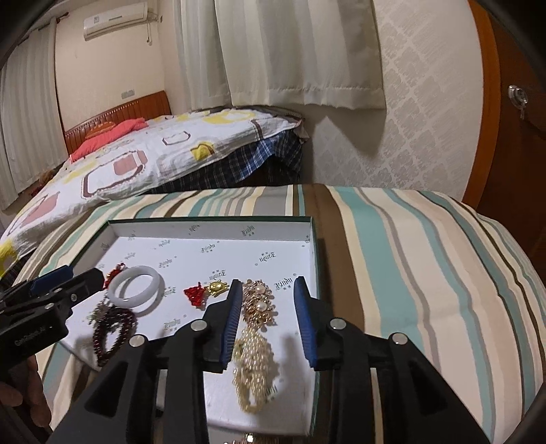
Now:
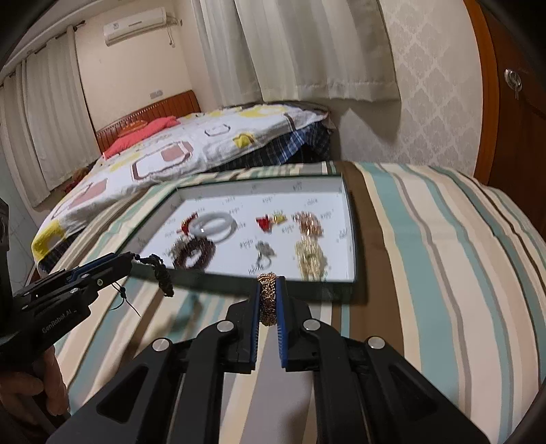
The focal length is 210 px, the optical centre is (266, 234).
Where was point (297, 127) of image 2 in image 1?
[265, 136]
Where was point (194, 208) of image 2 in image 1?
[123, 253]
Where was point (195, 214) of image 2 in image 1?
[121, 264]
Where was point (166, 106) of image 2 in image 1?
[136, 106]
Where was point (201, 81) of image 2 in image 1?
[174, 81]
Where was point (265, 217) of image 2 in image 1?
[198, 286]
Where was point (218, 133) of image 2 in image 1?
[176, 142]
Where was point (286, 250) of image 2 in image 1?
hidden
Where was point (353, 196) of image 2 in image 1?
[325, 247]
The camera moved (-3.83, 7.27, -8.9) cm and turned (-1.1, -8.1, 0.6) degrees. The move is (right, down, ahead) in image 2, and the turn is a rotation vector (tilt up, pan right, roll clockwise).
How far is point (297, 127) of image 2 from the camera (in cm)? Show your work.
Match in image 1: (265, 136)
Lens distortion: too large to triangulate
Depth by eye: about 83.9 cm
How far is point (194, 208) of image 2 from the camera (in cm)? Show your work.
Match in image 1: (123, 253)
Lens distortion: too large to triangulate
Depth by eye: about 38.5 cm
